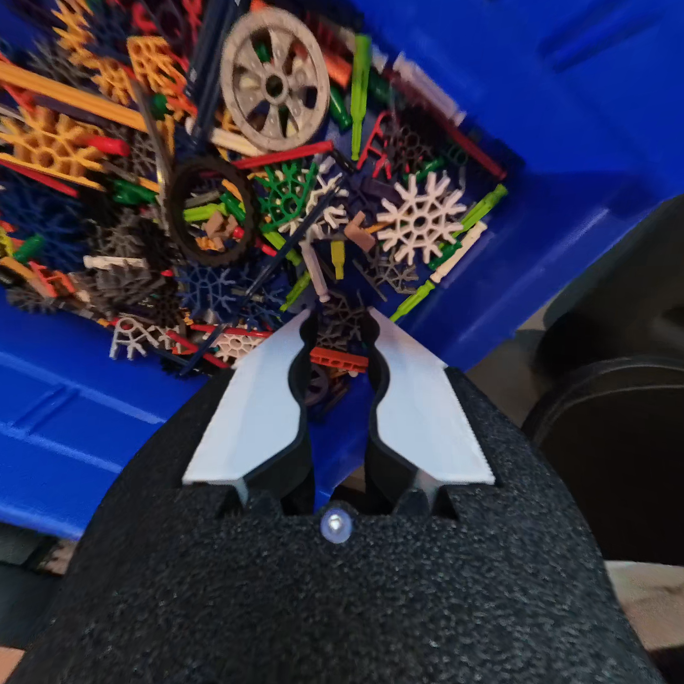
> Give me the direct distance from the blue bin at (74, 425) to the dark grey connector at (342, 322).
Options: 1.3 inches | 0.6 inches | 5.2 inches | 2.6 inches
5.2 inches
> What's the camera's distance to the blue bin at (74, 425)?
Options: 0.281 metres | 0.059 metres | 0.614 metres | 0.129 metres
0.129 metres
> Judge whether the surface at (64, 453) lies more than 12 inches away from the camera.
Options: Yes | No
No
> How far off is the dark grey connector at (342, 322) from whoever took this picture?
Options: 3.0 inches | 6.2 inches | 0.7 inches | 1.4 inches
6.2 inches
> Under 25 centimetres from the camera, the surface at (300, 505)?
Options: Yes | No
Yes
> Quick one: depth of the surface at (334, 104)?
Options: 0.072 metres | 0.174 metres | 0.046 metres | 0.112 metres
0.112 metres
